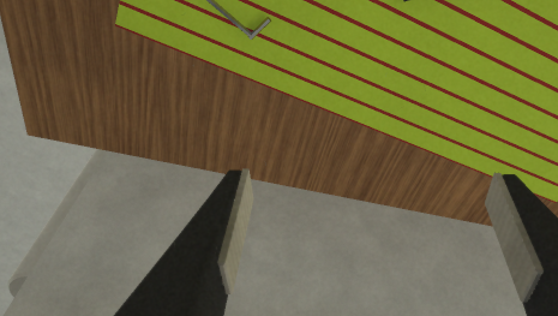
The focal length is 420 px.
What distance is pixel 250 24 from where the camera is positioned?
280mm

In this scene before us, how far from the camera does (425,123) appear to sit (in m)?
0.320

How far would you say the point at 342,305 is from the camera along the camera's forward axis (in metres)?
0.508

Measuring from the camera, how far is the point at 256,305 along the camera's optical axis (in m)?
0.491

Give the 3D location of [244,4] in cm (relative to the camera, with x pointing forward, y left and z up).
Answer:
(27.0, 2.2, 10.1)

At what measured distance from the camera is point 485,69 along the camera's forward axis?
282 mm

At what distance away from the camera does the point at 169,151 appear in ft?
1.217

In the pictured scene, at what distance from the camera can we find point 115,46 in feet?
0.997

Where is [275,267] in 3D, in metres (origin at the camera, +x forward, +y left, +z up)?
(0.529, 0.002, -0.132)

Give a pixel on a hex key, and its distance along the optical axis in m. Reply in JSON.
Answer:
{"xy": [228, 15], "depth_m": 0.274}

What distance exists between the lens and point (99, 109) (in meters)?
0.347
